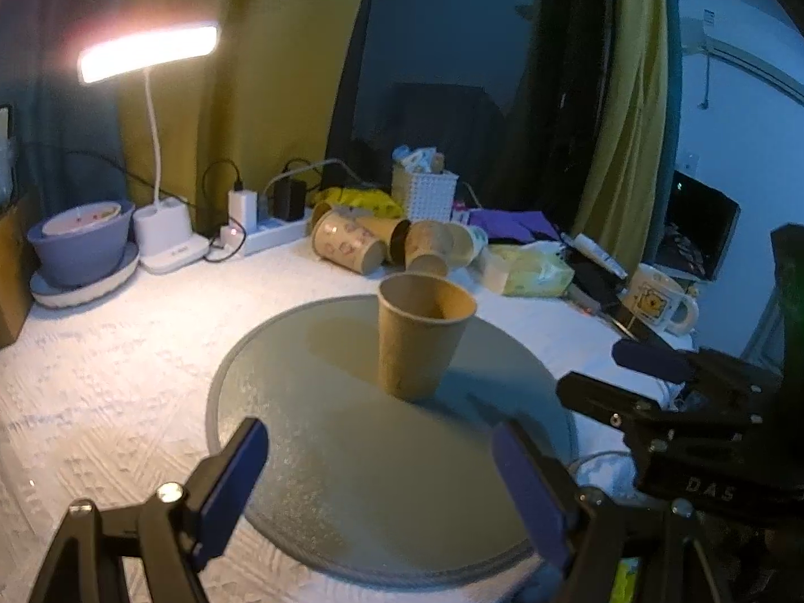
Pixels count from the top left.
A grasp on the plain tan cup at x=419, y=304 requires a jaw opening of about 6.2cm.
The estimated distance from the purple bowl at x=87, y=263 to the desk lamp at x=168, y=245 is 13.9cm.
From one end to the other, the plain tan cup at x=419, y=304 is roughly 10.1cm.
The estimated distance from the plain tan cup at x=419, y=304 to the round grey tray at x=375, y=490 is 15.2cm.
